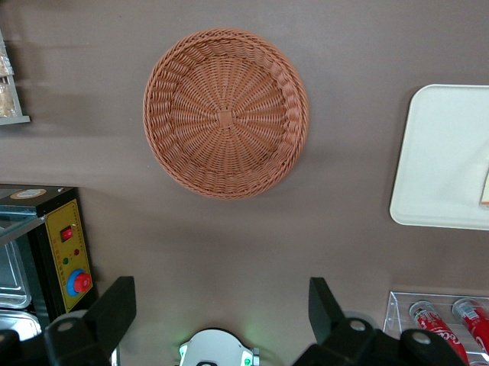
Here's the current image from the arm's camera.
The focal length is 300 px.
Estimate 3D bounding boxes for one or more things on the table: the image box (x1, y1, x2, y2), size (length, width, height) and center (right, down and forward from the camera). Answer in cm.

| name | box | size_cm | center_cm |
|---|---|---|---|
| round wicker basket | [144, 28, 309, 199] | [28.3, 28.1, 6.1] | [-3.3, -11.6, 54.2] |

